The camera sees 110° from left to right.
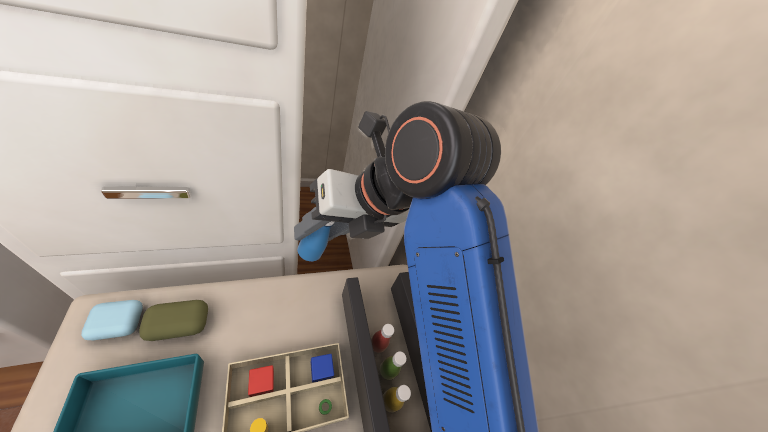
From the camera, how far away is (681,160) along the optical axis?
379 mm

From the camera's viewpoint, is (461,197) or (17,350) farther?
(17,350)

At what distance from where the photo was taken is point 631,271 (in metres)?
0.438

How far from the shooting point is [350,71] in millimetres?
1634

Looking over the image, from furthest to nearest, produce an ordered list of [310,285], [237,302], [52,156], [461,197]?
[310,285] > [237,302] > [52,156] > [461,197]

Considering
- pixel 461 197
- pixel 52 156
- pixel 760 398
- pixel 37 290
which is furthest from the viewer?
pixel 37 290

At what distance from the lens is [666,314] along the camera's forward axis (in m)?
0.399

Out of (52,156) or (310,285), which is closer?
(52,156)

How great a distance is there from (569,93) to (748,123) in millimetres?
248

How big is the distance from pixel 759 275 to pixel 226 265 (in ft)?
3.339

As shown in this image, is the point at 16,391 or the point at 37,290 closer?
the point at 37,290

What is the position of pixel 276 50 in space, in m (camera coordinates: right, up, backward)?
(-0.167, 0.257, -0.425)

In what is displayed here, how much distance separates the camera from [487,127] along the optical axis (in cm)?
25.3

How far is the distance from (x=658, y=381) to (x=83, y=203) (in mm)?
1041

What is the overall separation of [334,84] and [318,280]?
4.438 ft

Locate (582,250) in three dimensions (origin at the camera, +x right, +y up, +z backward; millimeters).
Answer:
(369, -64, -509)

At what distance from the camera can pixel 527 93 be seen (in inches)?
24.14

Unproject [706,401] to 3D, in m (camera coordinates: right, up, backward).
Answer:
(0.427, -0.246, -0.363)

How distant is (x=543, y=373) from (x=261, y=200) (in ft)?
2.420

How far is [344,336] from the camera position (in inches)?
26.11

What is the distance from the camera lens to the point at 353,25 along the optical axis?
1.458m

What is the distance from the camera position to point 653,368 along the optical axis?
41.4 cm

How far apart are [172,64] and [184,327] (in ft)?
1.595
